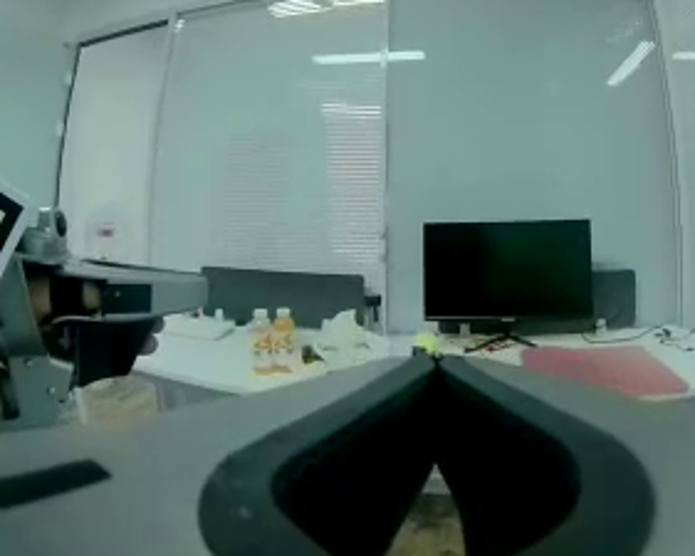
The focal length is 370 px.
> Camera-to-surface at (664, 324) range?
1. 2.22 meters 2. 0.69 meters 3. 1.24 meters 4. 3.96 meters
3. 1.24 meters
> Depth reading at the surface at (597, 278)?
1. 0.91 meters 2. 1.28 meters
2. 1.28 meters
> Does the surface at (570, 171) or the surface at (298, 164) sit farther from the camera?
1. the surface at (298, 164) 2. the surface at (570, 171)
1. the surface at (298, 164)
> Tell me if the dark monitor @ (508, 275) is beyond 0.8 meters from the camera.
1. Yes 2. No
1. Yes
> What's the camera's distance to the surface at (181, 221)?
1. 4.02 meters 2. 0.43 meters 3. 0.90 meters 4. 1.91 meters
4. 1.91 meters
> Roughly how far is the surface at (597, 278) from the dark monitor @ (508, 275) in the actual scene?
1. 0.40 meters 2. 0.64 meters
1. 0.40 meters
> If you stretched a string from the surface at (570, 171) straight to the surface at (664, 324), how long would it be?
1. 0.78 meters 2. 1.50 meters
1. 0.78 meters
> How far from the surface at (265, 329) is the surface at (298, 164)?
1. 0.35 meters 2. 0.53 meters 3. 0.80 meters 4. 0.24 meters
3. 0.80 meters
